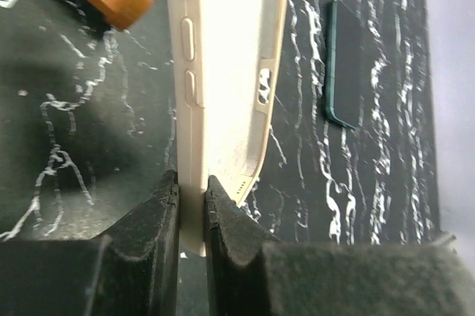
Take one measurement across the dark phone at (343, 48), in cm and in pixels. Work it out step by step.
Actual size ≈ 14.7 cm
Endpoints: (342, 125), (344, 5)
Size in the image = √((344 − 342)² + (125 − 5)²) = 120 px
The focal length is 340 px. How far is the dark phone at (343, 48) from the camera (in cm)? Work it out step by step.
Distance from the camera = focal length × actual size ÷ size in the image = 340 × 14.7 ÷ 120 = 41.6 cm
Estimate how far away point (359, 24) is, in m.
0.433
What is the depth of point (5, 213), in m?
0.175
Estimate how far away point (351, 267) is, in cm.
3.2
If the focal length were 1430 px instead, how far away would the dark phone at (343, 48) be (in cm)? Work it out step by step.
Distance from the camera = focal length × actual size ÷ size in the image = 1430 × 14.7 ÷ 120 = 175.2 cm
